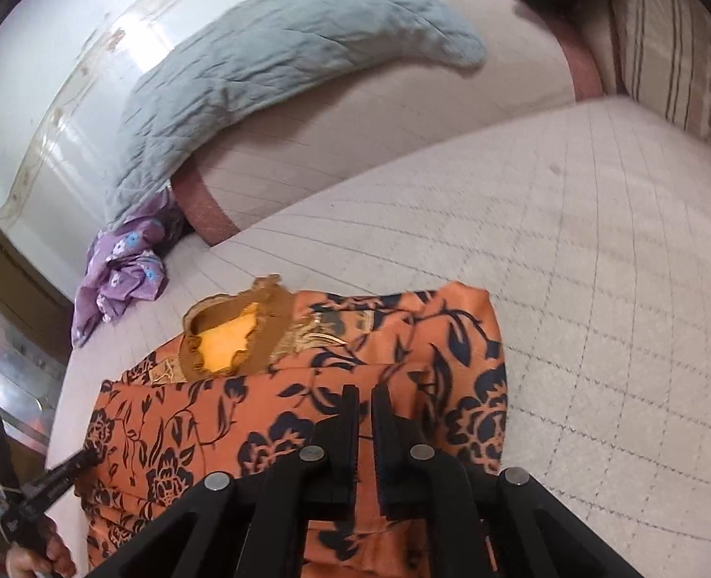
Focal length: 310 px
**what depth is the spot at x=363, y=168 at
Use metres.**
Its depth is about 0.432 m.

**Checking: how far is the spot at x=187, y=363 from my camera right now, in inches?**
It's roughly 10.9 in from the lens.

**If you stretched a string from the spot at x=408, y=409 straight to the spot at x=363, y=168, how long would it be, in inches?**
approx 14.8 in

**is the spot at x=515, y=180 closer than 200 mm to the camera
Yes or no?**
No

